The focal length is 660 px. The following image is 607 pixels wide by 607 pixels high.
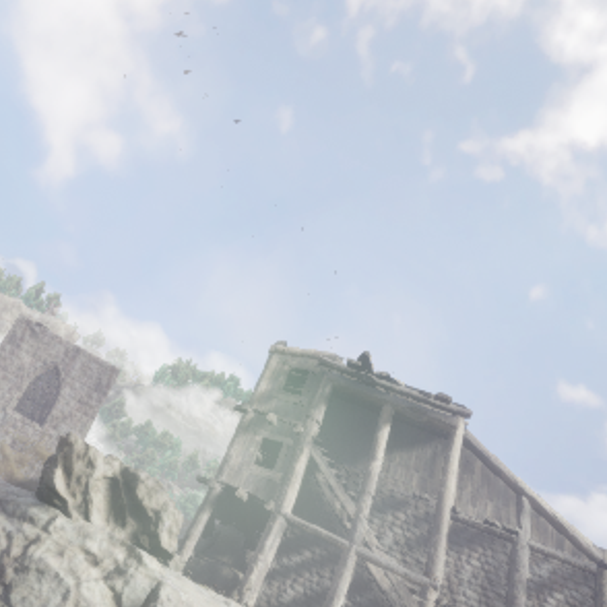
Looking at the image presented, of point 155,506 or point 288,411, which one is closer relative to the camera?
point 155,506

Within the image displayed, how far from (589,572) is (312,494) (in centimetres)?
867

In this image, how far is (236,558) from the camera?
24309 mm

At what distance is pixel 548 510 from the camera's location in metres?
25.2

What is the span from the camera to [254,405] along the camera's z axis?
24.8 metres

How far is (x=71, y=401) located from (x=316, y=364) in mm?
14031

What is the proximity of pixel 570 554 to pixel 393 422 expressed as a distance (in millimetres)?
6474

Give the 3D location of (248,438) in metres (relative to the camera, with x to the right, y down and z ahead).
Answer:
(-2.15, 4.57, 24.19)

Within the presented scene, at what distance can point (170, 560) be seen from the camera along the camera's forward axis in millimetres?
19201

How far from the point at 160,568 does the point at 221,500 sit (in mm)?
6912

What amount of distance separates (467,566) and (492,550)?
101 centimetres

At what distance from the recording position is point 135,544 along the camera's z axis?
60.7ft

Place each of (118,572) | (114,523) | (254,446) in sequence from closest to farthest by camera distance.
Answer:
1. (118,572)
2. (114,523)
3. (254,446)

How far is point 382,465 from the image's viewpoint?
25942 mm

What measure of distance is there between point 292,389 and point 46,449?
41.1 feet

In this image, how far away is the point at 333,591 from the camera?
853 inches

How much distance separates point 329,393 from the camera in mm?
24947

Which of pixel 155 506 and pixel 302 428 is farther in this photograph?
pixel 302 428

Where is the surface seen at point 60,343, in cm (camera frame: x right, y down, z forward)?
(-1261, 208, 3312)

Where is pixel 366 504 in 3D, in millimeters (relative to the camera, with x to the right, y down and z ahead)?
(1676, 6141, 22975)

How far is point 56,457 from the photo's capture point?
1910cm

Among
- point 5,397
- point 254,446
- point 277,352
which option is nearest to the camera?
point 254,446

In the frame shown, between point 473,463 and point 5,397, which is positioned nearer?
point 473,463
